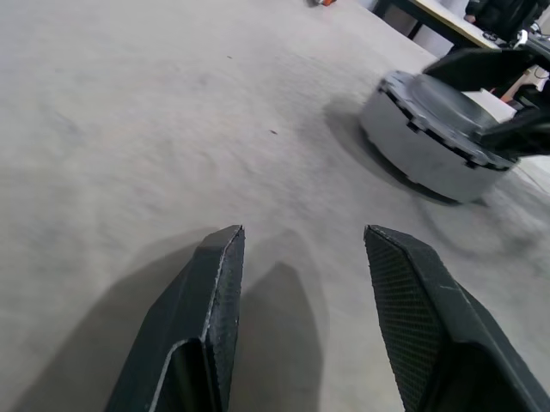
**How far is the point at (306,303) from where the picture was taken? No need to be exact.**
104 millimetres

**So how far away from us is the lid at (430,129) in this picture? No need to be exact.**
175 millimetres

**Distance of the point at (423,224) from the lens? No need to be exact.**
170 millimetres

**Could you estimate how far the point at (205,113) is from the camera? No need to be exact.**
154 millimetres

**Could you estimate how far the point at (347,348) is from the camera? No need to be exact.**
99 millimetres

